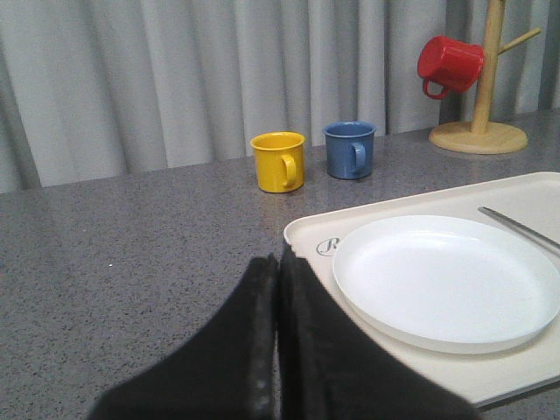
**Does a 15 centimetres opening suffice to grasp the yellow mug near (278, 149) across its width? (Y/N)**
Y

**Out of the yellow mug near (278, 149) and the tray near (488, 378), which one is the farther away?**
the yellow mug

